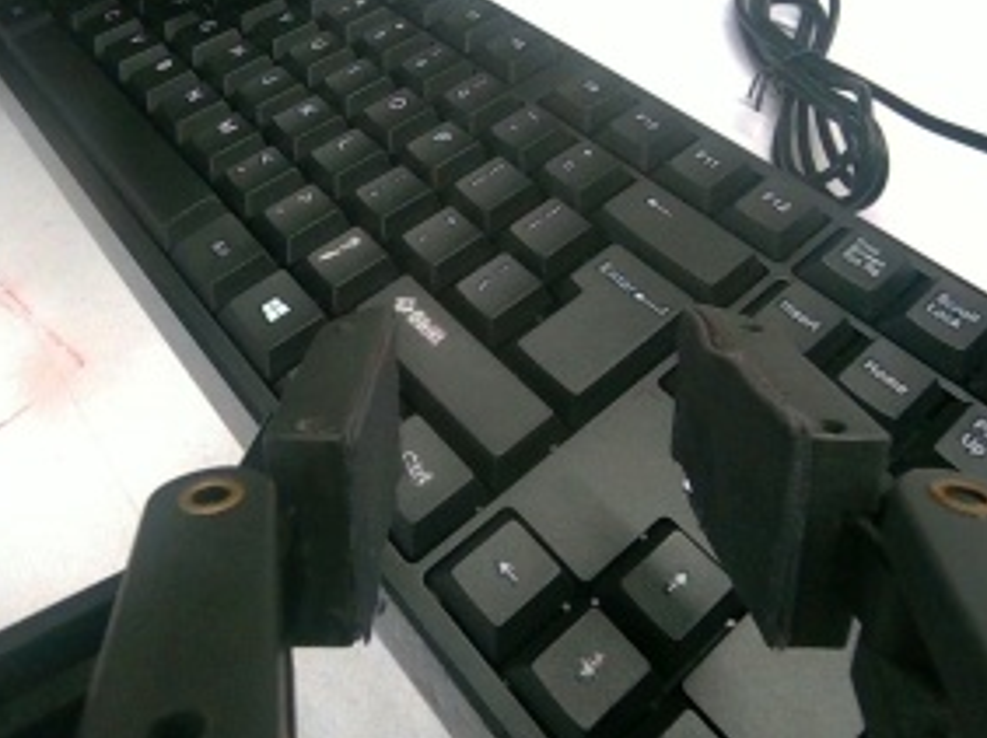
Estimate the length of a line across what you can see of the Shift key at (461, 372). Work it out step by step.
True size ≈ 1.7 cm
Edges: (422, 410), (485, 349)
Size in pixels = sqrt((485 - 422)^2 + (410 - 349)^2) = 88 px
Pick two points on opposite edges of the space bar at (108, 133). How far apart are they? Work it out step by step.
True size ≈ 1.8 cm
Edges: (84, 153), (138, 109)
Size in pixels = sqrt((138 - 84)^2 + (153 - 109)^2) = 70 px
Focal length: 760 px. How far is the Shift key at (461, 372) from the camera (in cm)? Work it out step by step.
Depth = focal length * true size / size in pixels = 760 * 1.7 / 88 = 14.7 cm
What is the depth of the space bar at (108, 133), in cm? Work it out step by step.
Depth = focal length * true size / size in pixels = 760 * 1.8 / 70 = 19.5 cm
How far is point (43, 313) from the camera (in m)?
0.187
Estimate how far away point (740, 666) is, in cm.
11.5
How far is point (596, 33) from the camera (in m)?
0.252
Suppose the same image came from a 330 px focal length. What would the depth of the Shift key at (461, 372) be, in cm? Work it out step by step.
Depth = focal length * true size / size in pixels = 330 * 1.7 / 88 = 6.4 cm
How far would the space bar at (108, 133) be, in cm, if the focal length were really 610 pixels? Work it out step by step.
Depth = focal length * true size / size in pixels = 610 * 1.8 / 70 = 15.7 cm
